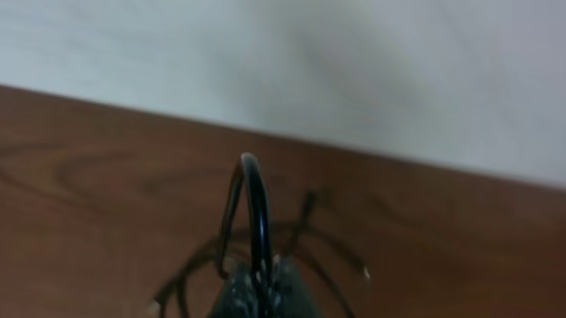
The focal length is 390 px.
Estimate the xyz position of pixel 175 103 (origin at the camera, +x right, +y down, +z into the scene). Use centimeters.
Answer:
(-14.1, -7.3, 49.7)

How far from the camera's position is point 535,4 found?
0.334 meters

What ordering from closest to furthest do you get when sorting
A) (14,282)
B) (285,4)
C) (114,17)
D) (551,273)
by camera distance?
1. (285,4)
2. (114,17)
3. (14,282)
4. (551,273)

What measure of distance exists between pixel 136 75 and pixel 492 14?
0.372m

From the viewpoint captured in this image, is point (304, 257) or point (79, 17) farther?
point (304, 257)

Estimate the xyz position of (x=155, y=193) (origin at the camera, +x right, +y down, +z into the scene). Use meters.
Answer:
(-0.161, 0.044, 0.476)

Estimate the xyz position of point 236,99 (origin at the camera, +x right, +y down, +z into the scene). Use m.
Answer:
(-0.059, -0.074, 0.482)

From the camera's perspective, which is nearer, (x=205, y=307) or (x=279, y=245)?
(x=205, y=307)

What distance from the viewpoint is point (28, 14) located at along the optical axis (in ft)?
1.229

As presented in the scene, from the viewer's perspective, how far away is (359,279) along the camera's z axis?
485 millimetres

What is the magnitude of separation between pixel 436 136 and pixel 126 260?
41.8cm

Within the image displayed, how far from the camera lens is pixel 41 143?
1.549ft

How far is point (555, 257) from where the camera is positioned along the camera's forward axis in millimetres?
557

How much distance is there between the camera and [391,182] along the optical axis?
554mm

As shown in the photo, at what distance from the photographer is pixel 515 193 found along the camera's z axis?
59.0 centimetres

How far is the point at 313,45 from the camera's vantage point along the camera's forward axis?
391 mm

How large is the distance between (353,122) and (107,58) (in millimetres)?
307

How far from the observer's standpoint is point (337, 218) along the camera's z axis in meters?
0.514

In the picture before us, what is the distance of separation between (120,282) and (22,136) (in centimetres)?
23.2

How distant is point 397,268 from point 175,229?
0.931 ft

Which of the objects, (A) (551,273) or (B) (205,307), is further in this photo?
(A) (551,273)

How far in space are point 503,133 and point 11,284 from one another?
60.7cm

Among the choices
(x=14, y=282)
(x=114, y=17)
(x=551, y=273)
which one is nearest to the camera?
(x=114, y=17)
